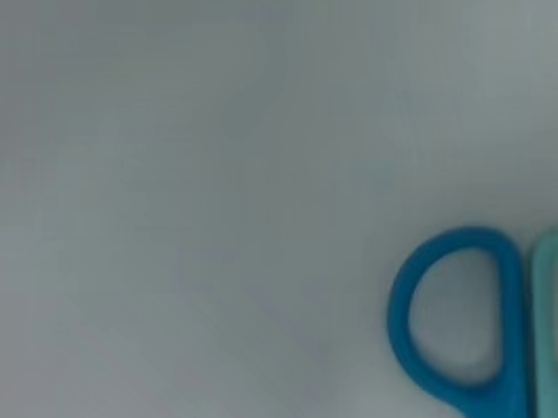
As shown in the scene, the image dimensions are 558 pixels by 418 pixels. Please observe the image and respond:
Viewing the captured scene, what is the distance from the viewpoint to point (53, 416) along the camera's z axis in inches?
10.25

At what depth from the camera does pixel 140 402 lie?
258mm

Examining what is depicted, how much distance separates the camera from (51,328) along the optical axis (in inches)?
10.26

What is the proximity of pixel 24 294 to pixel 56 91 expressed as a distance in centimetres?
4.1

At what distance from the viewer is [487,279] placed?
0.821 ft

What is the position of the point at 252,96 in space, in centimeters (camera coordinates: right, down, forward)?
(-0.5, -2.3, 25.6)

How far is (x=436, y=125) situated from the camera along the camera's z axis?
0.25 meters

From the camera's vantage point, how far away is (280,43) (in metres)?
0.26

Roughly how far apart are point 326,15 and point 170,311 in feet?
0.22

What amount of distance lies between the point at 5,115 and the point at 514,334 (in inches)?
4.36

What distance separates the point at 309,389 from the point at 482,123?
63mm

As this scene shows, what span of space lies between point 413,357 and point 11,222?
0.09m

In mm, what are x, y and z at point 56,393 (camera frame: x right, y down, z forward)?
(-44, 36, 260)

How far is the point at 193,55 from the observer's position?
0.26 m

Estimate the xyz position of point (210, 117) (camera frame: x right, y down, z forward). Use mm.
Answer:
(-14, -18, 257)

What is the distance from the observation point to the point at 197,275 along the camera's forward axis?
25.7cm

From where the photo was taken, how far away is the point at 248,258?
0.840 ft

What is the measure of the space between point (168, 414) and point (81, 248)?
0.04 meters
